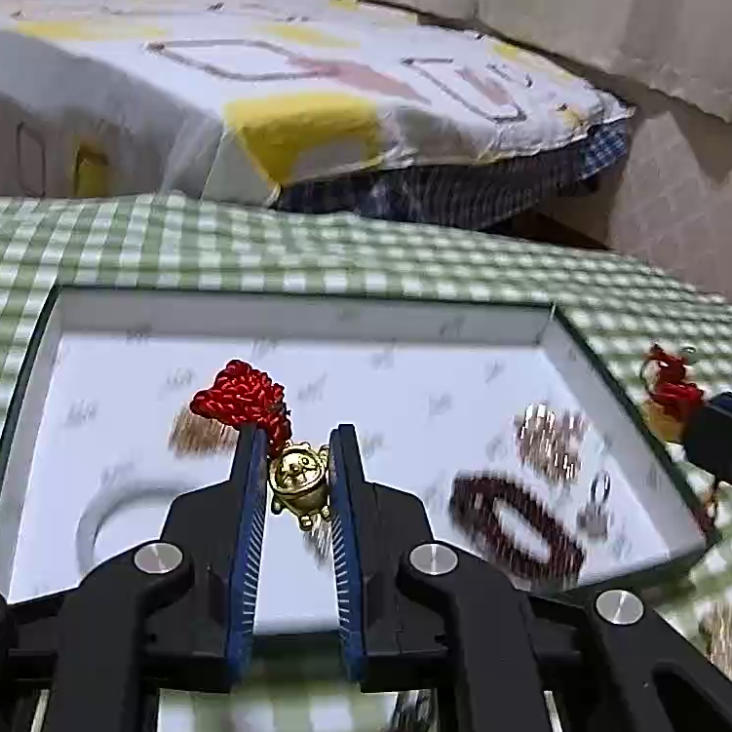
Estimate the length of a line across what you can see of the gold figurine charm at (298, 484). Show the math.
Physical span ≈ 1.8 cm
Edge pixels: (297, 441), (299, 520)
Span in pixels = √((299 - 297)² + (520 - 441)²) = 79 px
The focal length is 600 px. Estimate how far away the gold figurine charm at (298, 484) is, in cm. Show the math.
Depth = focal length · physical span / span in pixels = 600 · 1.8 / 79 = 13.7 cm
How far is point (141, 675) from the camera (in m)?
0.060
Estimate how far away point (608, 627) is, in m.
0.061
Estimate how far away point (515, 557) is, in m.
0.248
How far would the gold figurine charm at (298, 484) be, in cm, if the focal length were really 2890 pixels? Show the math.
Depth = focal length · physical span / span in pixels = 2890 · 1.8 / 79 = 65.8 cm
